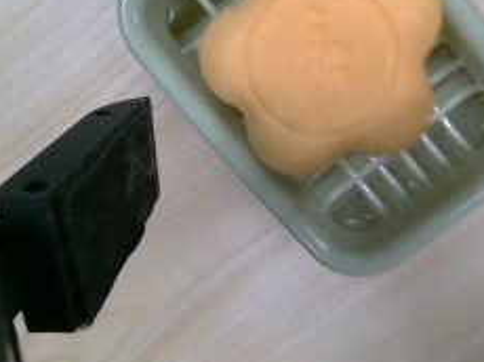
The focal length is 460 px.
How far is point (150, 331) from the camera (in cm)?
19.3
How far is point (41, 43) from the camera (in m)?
0.172
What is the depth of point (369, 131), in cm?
10.5
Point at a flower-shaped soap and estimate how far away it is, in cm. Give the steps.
Position in the image: (314, 51)
Edge pixels: (213, 21), (433, 100)
Span in the image = sqrt((433 - 213)**2 + (100 - 21)**2) = 234 px
Actual span ~ 5.5 cm
Distance from the camera = focal length * actual span / span in the image = 460 * 5.5 / 234 = 10.8 cm
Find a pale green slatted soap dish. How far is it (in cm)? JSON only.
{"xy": [365, 211], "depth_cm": 15.4}
